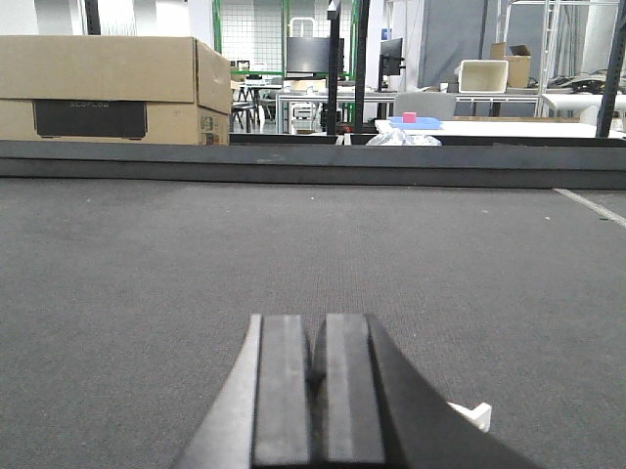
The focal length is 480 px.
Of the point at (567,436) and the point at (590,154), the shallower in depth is the point at (567,436).
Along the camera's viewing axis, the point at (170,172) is 40.3 in out.
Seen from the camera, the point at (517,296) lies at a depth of 20.1 in.
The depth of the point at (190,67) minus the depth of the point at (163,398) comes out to 24.9 in.
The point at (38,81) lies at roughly 39.7 in from the camera.
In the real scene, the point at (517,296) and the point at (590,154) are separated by 22.1 in, point to point.
